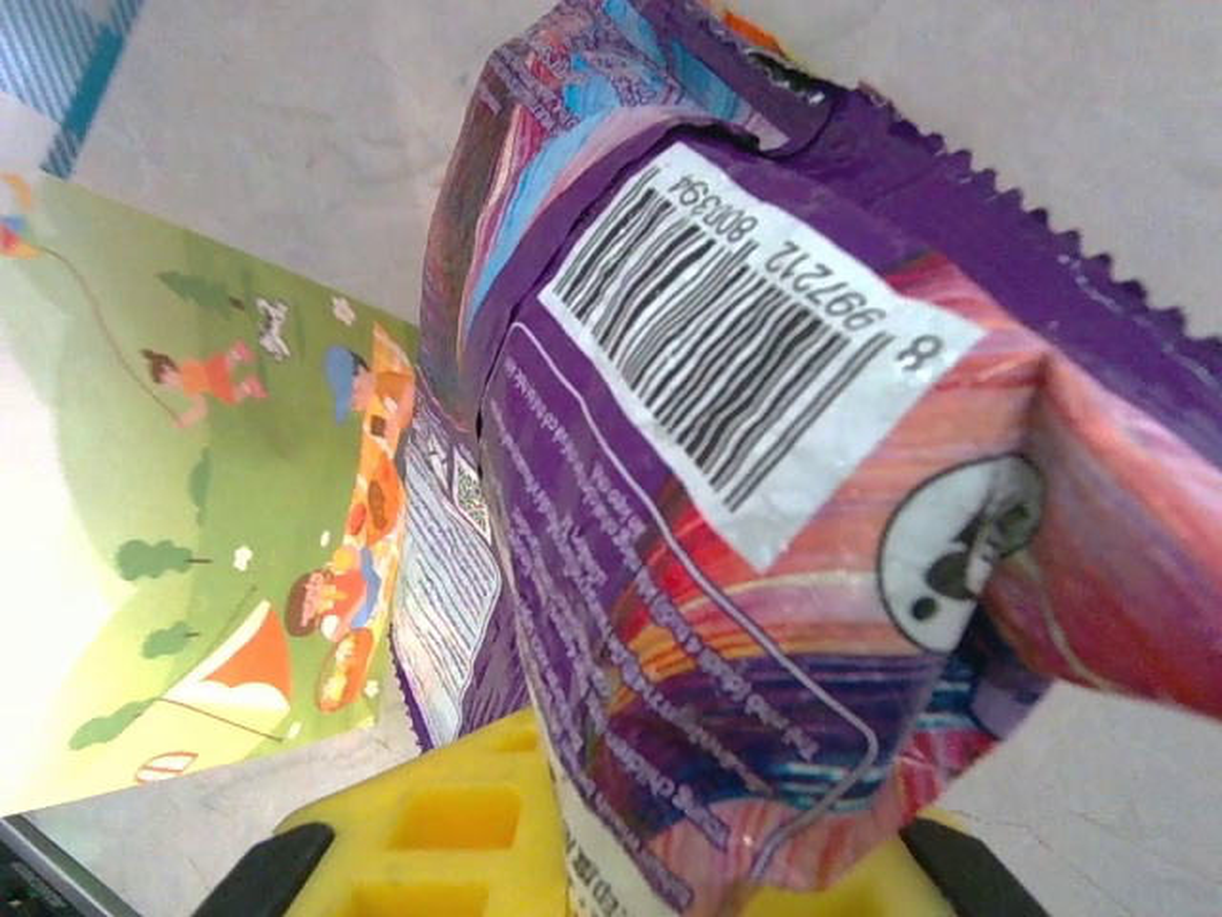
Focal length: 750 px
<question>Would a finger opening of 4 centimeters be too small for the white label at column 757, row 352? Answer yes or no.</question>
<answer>no</answer>
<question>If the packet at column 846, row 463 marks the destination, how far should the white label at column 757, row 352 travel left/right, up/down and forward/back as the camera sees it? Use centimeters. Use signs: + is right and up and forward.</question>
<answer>(+0.4, -0.8, -0.6)</answer>
